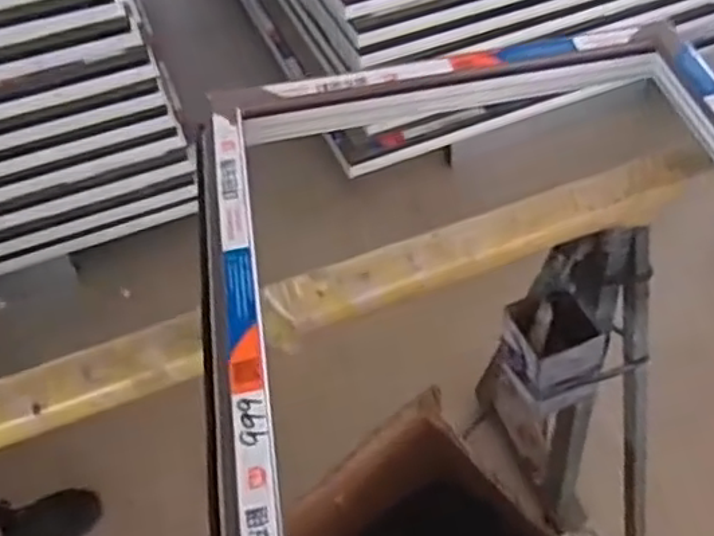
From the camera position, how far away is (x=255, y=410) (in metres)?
0.628

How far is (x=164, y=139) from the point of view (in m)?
1.770

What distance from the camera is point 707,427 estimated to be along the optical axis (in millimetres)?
1198

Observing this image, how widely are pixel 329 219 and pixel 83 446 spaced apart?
847 mm

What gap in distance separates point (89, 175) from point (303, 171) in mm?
551

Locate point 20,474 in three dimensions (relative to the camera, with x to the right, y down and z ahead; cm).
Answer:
(-61.3, 37.7, 152.0)

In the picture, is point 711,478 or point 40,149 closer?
point 711,478

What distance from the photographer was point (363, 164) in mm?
2045

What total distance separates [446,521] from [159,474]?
68.0cm

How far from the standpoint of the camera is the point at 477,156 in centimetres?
198.9

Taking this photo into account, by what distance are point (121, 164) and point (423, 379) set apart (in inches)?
32.89

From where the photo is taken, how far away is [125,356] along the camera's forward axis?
79.0 cm

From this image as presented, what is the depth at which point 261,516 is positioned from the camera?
1.877 ft

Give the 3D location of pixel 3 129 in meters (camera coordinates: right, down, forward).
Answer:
(-0.698, -0.279, 1.604)

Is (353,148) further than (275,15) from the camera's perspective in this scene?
No

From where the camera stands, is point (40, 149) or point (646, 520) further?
point (40, 149)

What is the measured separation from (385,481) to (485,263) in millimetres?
513

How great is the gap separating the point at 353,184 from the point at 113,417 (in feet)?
2.863

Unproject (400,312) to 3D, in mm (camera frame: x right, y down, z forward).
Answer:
(106, 101, 1827)

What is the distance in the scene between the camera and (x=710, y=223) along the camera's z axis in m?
1.152

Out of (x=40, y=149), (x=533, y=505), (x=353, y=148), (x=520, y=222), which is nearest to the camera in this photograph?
(x=520, y=222)

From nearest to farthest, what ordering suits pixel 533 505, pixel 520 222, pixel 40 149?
pixel 520 222
pixel 533 505
pixel 40 149

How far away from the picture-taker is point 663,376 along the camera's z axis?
4.026 ft
